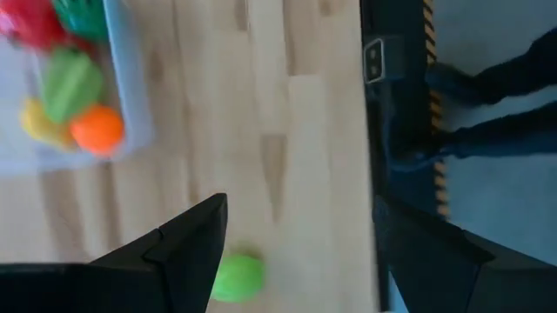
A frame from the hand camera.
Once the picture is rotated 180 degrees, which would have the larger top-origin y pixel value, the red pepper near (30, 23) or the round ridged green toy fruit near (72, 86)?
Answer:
the red pepper
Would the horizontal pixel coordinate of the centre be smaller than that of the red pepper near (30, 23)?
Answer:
no
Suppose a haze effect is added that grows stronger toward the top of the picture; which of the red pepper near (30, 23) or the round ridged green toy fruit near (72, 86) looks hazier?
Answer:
the red pepper
